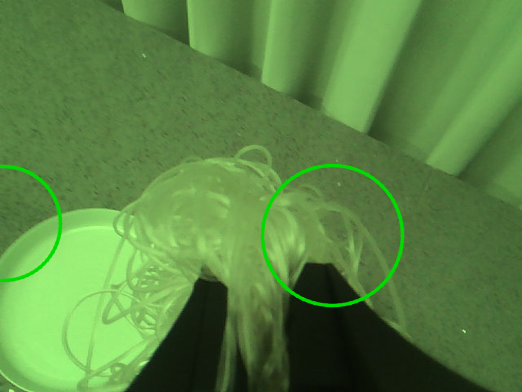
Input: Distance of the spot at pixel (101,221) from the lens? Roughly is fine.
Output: 0.46 m.
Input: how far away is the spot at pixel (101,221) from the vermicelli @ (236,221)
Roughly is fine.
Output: 0.38 m.
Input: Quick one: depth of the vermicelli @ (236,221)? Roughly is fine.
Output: 0.12 m.
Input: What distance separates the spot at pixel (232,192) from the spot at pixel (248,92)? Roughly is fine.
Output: 0.50 m.
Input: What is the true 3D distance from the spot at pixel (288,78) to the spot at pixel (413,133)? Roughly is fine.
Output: 0.20 m.
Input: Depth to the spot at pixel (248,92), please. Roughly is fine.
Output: 0.61 m.
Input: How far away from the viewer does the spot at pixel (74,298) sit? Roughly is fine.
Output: 0.41 m.
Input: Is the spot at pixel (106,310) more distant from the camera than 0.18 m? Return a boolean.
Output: True
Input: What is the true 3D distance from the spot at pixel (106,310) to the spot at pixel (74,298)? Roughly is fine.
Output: 0.04 m.
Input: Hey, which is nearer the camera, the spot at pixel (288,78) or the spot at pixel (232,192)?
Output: The spot at pixel (232,192).
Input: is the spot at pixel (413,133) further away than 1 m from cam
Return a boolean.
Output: False
